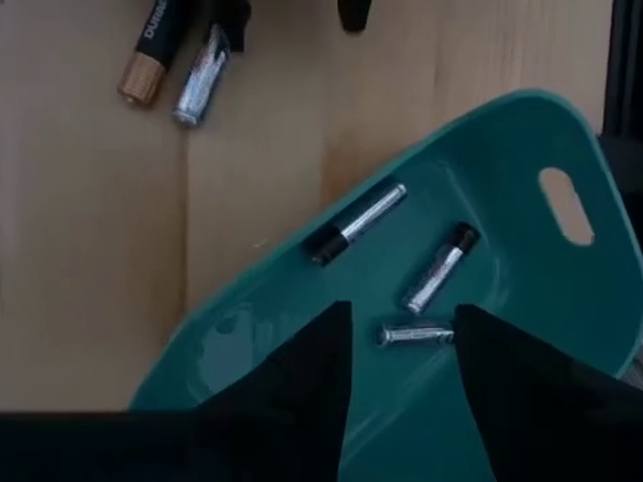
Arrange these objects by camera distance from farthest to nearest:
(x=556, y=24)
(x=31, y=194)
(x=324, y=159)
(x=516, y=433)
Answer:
(x=556, y=24) > (x=324, y=159) > (x=31, y=194) > (x=516, y=433)

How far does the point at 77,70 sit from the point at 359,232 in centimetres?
10.0

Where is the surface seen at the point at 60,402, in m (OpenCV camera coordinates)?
(-0.080, 0.050, 0.141)

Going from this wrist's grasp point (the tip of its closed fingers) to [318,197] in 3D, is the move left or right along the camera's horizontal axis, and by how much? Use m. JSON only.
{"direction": "left", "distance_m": 0.021}

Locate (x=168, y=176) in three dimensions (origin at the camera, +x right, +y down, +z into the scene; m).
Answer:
(-0.049, -0.021, 0.145)

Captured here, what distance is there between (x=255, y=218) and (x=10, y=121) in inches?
2.91

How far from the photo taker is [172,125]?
14.4 cm

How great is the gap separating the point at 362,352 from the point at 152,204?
96 mm

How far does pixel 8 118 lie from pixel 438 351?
171 mm

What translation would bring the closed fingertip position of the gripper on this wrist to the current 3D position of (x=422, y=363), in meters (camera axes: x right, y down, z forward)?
(0.024, 0.033, 0.077)

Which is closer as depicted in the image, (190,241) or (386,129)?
(190,241)

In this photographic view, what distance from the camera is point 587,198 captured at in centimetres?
13.8

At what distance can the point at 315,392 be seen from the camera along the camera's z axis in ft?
0.209

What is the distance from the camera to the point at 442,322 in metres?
0.183

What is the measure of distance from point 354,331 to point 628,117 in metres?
0.182

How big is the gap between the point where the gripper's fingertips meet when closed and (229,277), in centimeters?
7.0

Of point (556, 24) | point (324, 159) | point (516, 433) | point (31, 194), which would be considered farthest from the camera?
point (556, 24)

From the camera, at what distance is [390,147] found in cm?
17.1

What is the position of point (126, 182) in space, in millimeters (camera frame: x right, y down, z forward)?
(-60, -18, 141)

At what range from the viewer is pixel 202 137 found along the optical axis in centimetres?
14.7

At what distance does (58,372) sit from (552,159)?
0.563 ft

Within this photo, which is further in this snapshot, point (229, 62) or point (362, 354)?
point (362, 354)

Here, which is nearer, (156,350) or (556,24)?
(156,350)

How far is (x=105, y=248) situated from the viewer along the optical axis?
14.1cm

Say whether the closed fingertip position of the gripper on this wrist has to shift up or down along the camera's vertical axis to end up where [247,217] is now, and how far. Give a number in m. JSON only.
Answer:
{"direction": "up", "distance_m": 0.028}

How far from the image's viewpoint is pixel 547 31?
0.192 meters

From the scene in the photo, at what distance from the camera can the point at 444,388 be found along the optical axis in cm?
17.7
